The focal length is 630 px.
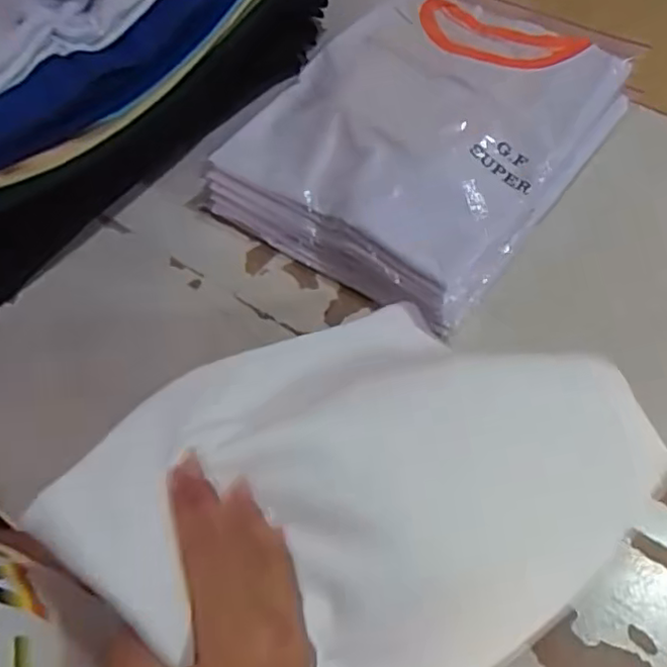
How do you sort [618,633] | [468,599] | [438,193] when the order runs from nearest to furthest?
[468,599] → [618,633] → [438,193]

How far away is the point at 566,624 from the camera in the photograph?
15.89 inches

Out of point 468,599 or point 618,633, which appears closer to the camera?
point 468,599

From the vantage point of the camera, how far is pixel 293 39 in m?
0.732

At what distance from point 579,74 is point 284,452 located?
48.1 centimetres

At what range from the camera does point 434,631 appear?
1.150 ft

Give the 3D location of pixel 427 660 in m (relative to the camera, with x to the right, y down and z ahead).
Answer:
(0.057, 0.173, 0.356)

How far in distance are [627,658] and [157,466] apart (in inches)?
12.60

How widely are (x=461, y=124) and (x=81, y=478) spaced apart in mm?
445

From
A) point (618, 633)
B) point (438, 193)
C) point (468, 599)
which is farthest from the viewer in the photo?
point (438, 193)

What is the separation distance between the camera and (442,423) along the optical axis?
0.343m

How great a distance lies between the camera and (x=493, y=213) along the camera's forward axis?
1.730 ft

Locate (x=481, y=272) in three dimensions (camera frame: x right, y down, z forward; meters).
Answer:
(0.129, -0.052, 0.515)

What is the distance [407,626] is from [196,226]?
43.5cm

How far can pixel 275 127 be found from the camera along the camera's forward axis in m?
0.618

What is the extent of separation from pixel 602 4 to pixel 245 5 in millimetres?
515

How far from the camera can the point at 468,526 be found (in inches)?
13.31

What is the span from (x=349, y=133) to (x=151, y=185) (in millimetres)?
225

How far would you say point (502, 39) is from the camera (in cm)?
62.5

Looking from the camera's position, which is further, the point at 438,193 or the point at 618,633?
the point at 438,193

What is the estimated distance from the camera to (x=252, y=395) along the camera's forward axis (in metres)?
0.334

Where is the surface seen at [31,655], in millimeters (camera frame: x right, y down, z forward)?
(-90, 101, 243)
